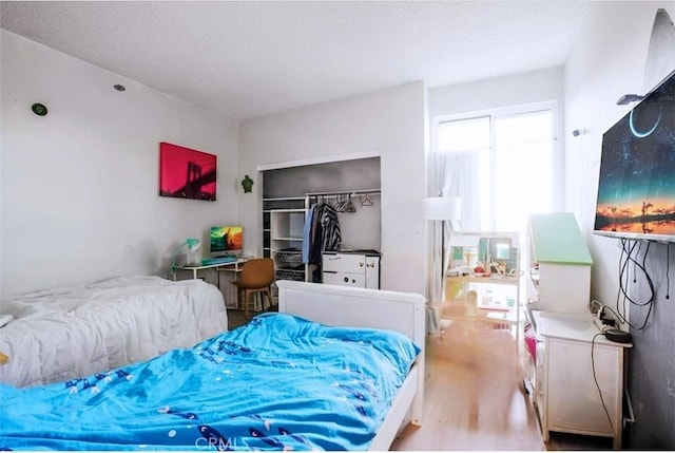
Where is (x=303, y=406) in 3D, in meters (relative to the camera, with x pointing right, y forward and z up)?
(-0.13, 1.08, -0.66)

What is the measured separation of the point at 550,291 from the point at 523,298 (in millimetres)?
1328

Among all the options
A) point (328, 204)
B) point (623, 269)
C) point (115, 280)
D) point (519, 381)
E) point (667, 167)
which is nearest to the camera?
point (667, 167)

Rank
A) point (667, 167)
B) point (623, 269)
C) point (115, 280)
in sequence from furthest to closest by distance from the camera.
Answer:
1. point (115, 280)
2. point (623, 269)
3. point (667, 167)

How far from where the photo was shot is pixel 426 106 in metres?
3.44

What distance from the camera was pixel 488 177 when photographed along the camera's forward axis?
334cm

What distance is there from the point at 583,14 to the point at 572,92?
65 centimetres

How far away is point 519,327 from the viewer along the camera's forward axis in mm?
2951

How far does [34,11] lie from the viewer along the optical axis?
219 cm

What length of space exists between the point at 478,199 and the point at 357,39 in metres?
2.07

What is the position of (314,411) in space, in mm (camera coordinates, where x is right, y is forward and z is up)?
(-80, 1050, -654)

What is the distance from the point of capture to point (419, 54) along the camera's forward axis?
109 inches

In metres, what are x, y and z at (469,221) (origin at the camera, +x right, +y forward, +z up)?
(1.51, 3.38, 0.06)

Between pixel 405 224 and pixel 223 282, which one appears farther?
pixel 223 282

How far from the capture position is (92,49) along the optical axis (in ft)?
8.73

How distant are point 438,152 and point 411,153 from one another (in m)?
0.37

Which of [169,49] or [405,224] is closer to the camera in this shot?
[169,49]

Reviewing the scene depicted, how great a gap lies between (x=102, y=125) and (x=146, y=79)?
0.68 meters

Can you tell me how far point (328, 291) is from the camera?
2043mm

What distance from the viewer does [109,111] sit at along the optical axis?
305 cm

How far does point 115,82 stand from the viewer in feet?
10.2

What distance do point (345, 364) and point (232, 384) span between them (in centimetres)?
50

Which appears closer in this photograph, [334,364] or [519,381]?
[334,364]
